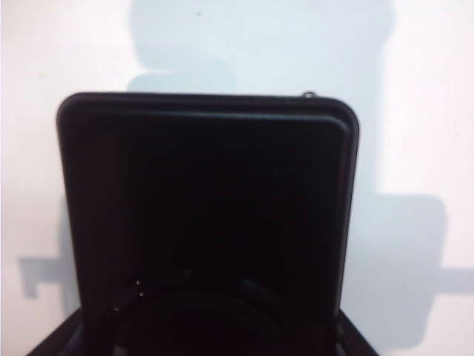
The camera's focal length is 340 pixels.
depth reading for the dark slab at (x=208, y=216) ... 0.076 m
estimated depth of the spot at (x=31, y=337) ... 0.142 m
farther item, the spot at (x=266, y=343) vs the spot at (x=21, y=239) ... the spot at (x=21, y=239)
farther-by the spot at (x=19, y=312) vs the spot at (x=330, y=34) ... 0.031 m
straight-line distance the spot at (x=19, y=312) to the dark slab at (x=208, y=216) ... 0.115 m
